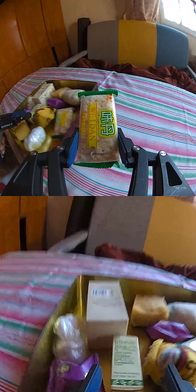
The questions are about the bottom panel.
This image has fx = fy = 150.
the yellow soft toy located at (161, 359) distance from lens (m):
0.13
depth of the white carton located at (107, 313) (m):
0.18
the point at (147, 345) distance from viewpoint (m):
0.20
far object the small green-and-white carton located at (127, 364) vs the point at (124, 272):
point at (124, 272)
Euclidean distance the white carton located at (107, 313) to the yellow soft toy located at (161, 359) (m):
0.08
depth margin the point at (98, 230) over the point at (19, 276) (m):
0.54
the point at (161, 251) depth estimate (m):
0.88
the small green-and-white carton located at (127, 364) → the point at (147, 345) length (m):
0.08
